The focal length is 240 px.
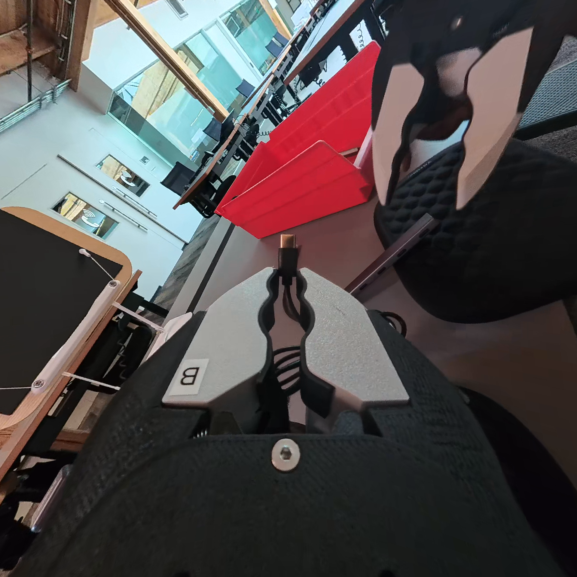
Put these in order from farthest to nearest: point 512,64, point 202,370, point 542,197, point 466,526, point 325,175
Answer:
point 325,175
point 542,197
point 512,64
point 202,370
point 466,526

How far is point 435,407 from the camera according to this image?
0.207 feet

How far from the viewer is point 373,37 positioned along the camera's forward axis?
1957 millimetres

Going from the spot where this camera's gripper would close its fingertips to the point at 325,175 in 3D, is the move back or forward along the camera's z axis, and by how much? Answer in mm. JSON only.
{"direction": "forward", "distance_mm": 139}

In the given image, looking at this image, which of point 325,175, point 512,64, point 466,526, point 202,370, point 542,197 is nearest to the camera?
point 466,526

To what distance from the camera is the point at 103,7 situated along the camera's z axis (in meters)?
4.047

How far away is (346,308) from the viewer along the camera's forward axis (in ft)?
0.337

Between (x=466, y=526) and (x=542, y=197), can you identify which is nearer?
(x=466, y=526)

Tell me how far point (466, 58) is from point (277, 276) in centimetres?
19.2

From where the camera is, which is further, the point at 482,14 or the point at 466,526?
the point at 482,14

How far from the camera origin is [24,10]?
330.1 centimetres

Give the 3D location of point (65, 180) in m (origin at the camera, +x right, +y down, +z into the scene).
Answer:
(-3.647, -1.761, 3.956)

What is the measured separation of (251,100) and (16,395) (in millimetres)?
4432

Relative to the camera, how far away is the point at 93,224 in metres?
4.116

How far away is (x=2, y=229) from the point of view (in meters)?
0.427

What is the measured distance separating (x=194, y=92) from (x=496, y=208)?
5.165 metres

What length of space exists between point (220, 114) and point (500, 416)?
17.048 ft

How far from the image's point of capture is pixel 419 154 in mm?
295

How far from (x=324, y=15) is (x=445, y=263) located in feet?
9.872

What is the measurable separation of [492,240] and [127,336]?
2.013 m

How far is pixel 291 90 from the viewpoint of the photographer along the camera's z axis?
4300mm

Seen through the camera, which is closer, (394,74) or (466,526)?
(466,526)

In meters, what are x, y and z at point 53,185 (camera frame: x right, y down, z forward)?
(-3.720, -1.628, 3.829)

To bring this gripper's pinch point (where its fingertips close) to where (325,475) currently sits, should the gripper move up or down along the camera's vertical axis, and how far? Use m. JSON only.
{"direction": "down", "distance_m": 0.041}

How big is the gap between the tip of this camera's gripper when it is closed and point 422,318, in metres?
0.112

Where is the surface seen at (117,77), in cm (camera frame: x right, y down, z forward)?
(-304.2, -374.1, 429.6)

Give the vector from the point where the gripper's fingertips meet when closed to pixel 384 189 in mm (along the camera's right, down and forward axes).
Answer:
(78, -75, 38)
